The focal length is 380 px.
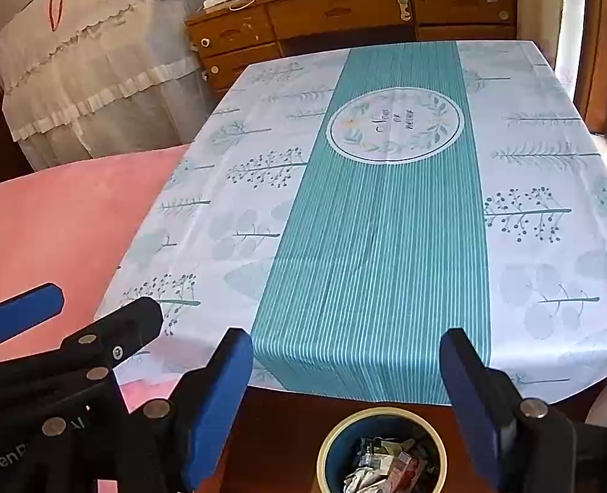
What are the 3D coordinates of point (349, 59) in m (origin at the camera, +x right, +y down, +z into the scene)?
(0.087, -0.381, 0.696)

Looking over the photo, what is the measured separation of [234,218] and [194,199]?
93mm

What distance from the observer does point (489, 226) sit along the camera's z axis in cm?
36.6

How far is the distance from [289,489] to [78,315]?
25.44 inches

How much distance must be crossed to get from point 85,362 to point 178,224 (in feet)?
1.391

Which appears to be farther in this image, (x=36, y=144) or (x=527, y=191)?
(x=36, y=144)

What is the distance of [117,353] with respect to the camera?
0.405 feet

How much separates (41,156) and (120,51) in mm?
1076

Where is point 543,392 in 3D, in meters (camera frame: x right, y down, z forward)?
(0.246, 0.159, 0.315)

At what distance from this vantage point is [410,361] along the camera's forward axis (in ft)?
1.017

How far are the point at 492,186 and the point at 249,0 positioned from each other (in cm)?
114.3

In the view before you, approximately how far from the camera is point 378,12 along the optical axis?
102.0 centimetres

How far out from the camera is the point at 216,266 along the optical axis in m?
0.440

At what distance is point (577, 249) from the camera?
1.025ft

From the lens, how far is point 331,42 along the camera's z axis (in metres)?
1.159

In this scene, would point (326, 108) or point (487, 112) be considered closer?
point (487, 112)

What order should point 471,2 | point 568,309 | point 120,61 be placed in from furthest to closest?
point 120,61, point 471,2, point 568,309

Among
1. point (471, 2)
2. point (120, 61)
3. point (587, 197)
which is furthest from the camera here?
point (120, 61)

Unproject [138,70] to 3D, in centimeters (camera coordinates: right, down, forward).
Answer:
(-69.2, -70.1, 131.1)

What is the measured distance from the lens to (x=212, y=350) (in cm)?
38.9

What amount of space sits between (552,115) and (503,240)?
0.261 m

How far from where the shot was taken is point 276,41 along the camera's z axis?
3.940ft
